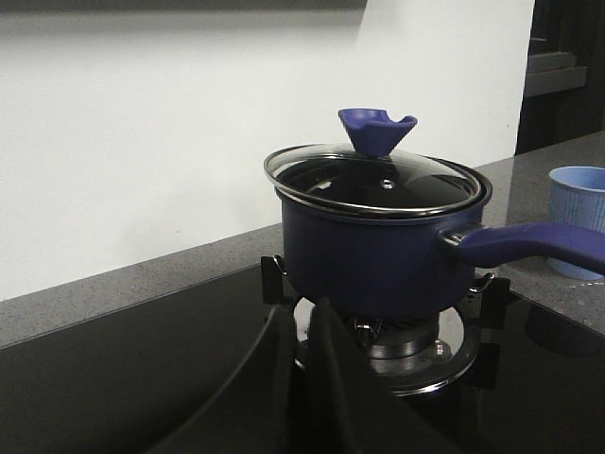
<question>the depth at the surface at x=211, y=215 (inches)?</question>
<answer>23.3</answer>
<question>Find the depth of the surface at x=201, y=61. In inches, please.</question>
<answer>20.6</answer>
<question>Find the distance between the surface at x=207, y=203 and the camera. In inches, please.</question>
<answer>23.0</answer>
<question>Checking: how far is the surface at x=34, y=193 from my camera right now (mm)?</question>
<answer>465</answer>
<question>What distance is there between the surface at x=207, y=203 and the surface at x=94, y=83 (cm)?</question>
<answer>18.8</answer>
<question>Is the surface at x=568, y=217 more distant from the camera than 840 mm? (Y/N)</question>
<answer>N.</answer>
